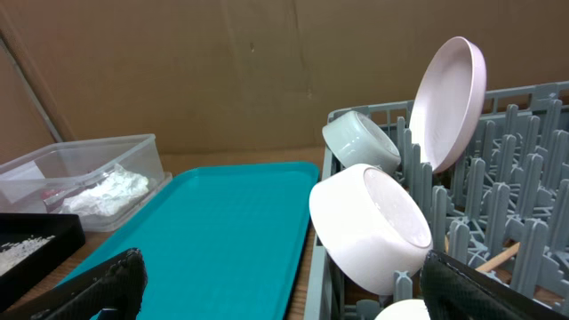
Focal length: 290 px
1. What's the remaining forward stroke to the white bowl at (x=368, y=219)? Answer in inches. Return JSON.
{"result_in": 4.3}
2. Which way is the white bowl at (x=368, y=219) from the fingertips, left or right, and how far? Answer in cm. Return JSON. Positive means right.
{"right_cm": 6.5}
